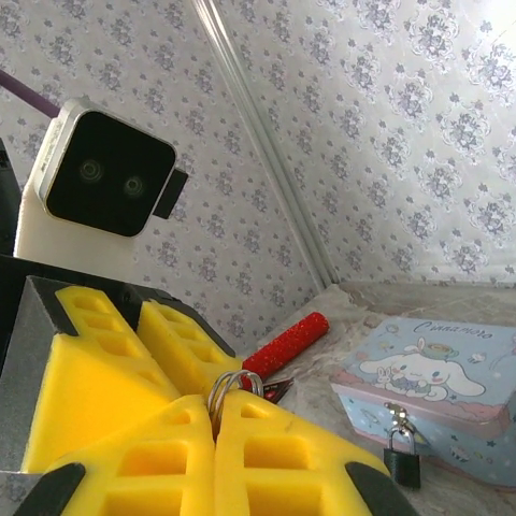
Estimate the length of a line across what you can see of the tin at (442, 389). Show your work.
Real size: about 13.9 cm
Edge pixels: (436, 456), (449, 322)
Apparent size = sqrt((449 - 436)^2 + (456 - 322)^2) = 135 px
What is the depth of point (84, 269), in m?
0.170
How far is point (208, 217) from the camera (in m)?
0.821
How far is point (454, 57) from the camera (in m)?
0.529
